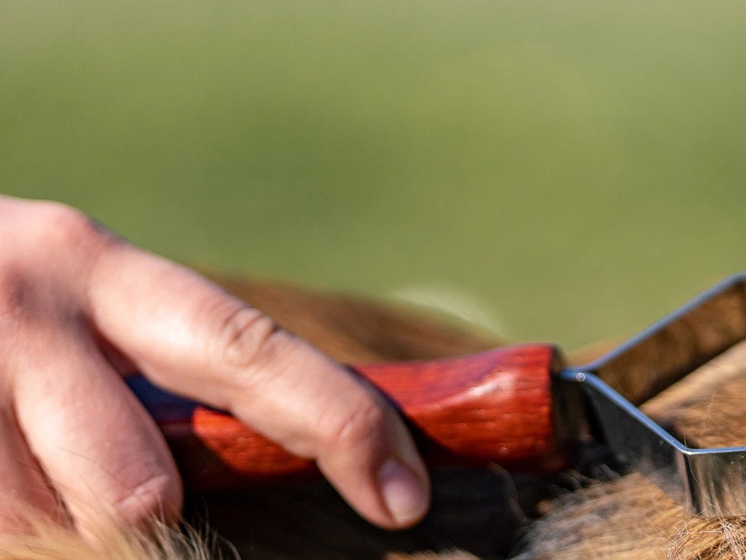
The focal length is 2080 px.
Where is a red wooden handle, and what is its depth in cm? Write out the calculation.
Position in the image: (418, 391)
Opposite edges: (168, 441), (549, 400)
Size in the image = sqrt((549 - 168)^2 + (441 - 400)^2) = 383 px
True size: about 8.0 cm
Distance = focal length * true size / size in the image = 2080 * 8.0 / 383 = 43.4 cm
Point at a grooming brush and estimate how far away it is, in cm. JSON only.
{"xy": [619, 386], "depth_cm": 43.9}
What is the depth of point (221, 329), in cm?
42.6
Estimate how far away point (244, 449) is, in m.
0.433
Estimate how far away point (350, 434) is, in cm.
42.2
